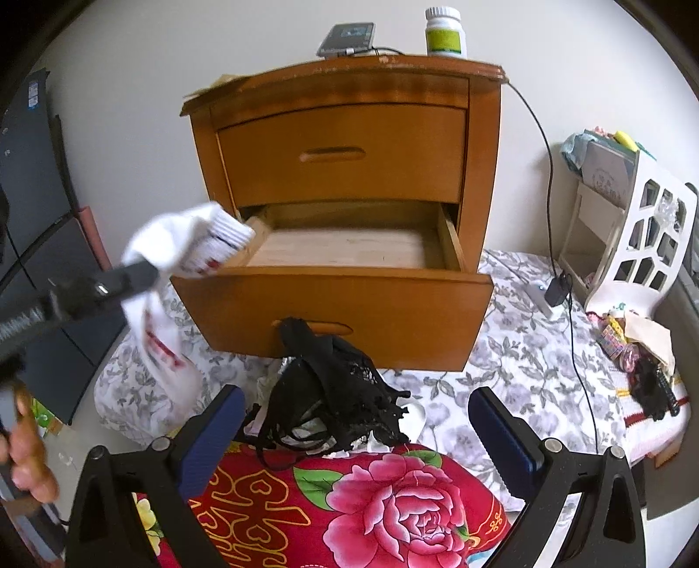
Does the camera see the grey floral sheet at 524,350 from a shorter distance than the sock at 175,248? no
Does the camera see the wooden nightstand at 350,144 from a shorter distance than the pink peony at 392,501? no
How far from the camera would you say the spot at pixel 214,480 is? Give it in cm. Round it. I'd say 19 cm.
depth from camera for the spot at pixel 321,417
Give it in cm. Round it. About 25 cm.
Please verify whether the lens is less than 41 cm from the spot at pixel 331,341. yes
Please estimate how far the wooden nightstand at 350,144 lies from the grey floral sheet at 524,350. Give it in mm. They're about 505 mm apart.
